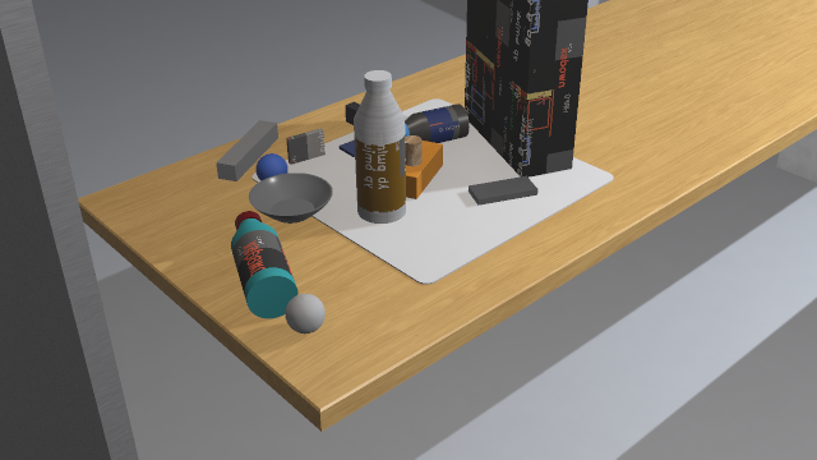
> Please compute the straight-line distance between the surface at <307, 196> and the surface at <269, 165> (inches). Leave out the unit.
2.4
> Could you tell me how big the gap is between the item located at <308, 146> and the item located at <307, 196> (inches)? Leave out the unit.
2.7
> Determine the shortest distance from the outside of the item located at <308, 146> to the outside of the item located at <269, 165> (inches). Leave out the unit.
1.2
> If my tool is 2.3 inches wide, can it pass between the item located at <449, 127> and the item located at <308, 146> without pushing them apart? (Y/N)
Y
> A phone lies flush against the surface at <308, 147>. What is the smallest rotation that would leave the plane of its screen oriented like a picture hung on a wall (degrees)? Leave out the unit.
0
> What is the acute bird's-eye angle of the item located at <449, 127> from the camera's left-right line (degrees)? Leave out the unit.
25
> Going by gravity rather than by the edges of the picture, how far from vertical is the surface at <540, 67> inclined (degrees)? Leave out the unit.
0
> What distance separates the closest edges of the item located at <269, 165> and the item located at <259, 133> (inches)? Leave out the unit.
1.1
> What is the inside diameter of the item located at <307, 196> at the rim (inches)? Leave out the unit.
3.7
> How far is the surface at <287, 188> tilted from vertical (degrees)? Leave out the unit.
46
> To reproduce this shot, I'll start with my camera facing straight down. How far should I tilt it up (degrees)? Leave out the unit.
57
